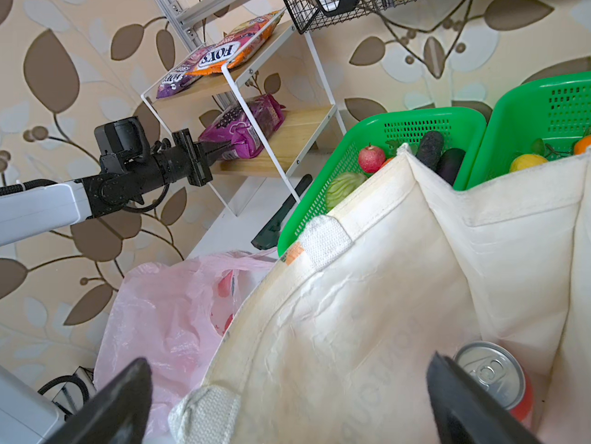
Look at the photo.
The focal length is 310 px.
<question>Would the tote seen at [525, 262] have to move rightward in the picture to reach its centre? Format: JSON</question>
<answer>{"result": "no"}</answer>
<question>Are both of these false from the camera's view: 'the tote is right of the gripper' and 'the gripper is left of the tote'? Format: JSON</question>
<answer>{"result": "no"}</answer>
